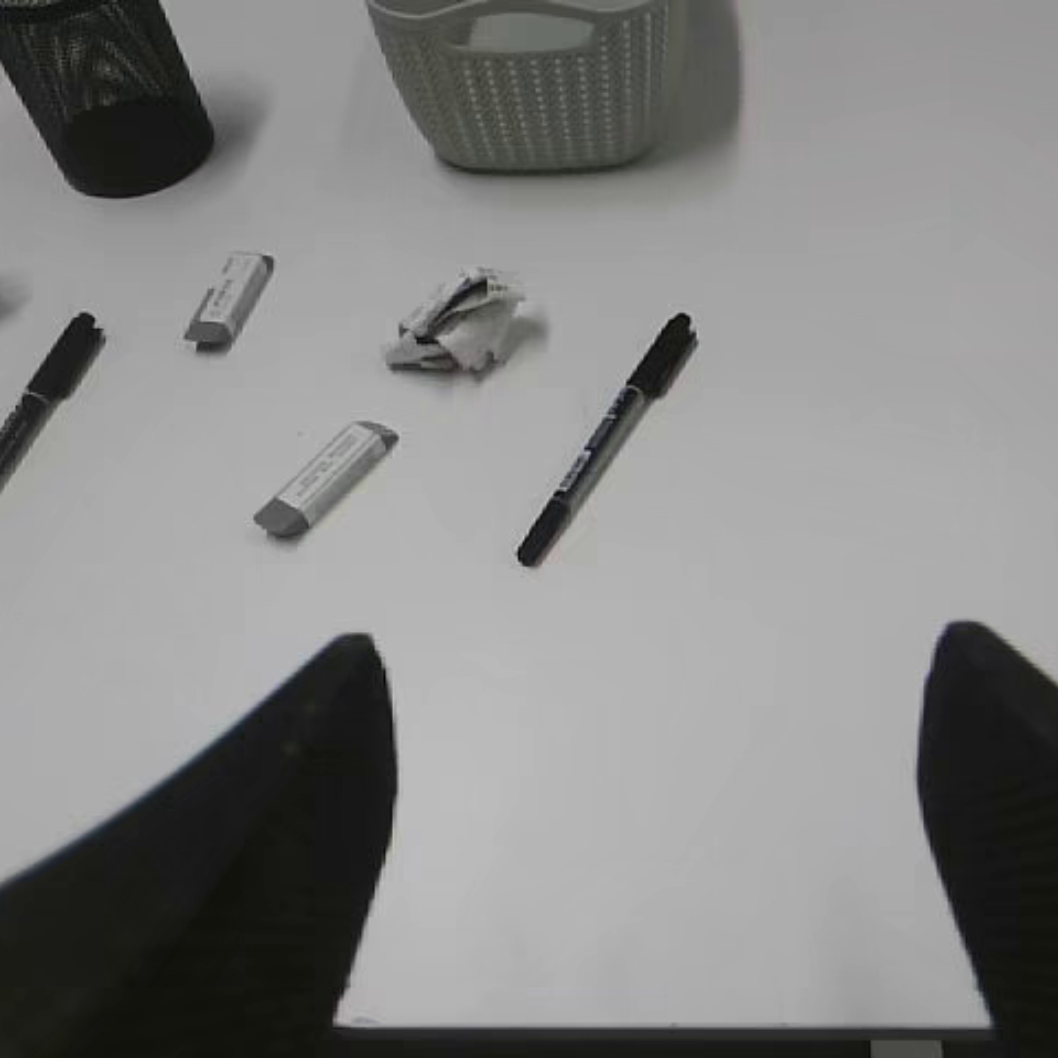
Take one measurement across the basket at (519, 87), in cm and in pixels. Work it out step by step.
True span ≈ 13.1 cm
Edges: (397, 85), (675, 85)
Apparent span = 675 − 397 = 278 px
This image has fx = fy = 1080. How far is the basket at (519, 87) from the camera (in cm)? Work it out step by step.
Distance from the camera = focal length × true span ÷ apparent span = 1080 × 13.1 ÷ 278 = 50.9 cm
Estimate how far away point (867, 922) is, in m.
0.323
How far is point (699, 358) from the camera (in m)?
0.466
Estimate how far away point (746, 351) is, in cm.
46.7
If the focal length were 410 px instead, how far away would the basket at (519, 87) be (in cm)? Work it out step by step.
Distance from the camera = focal length × true span ÷ apparent span = 410 × 13.1 ÷ 278 = 19.3 cm
